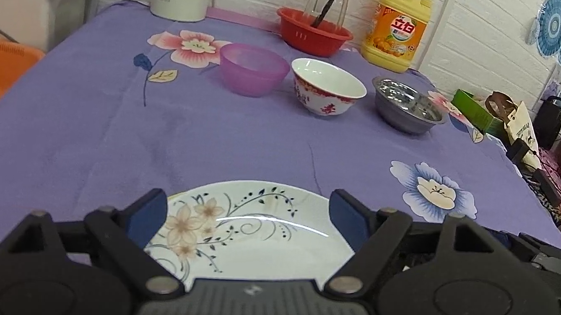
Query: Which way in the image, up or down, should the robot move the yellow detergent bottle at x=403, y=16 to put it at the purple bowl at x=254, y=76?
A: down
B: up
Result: A
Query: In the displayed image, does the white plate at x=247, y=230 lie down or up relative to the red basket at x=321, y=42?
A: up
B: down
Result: B
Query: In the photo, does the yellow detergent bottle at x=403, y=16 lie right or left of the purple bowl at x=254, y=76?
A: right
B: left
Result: A
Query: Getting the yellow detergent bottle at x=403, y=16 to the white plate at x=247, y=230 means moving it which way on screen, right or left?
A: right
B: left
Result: B
